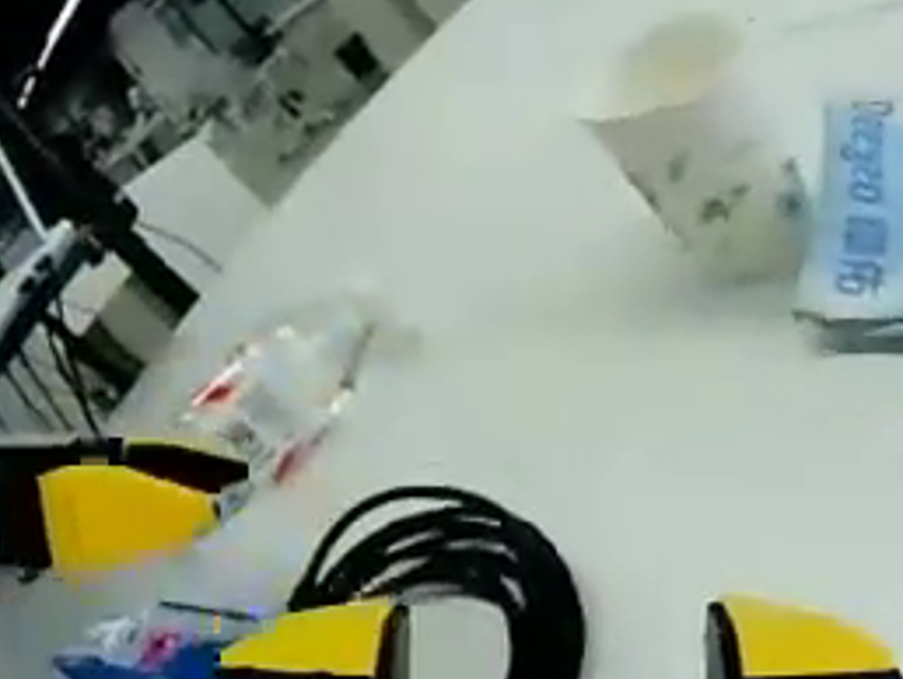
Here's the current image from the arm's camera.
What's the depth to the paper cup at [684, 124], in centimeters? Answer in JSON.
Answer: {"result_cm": 21.9}
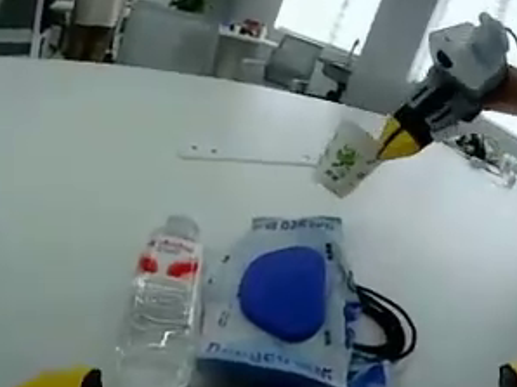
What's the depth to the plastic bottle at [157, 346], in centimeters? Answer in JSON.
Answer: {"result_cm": 20.0}
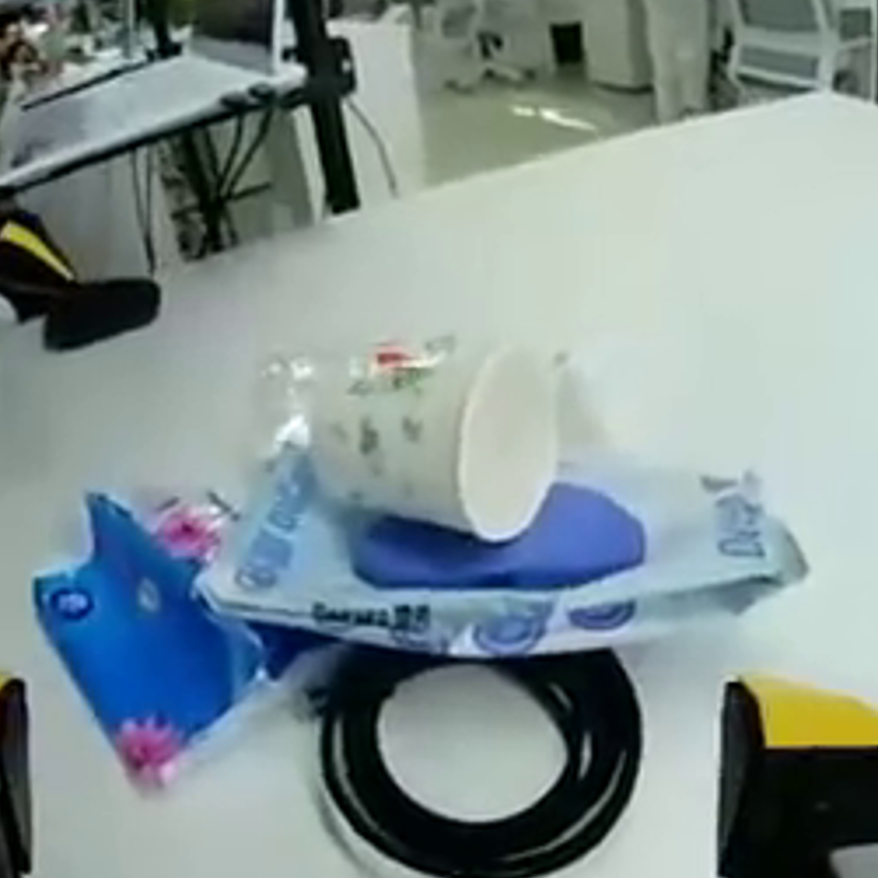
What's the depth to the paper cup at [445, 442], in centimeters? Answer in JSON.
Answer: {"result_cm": 25.2}
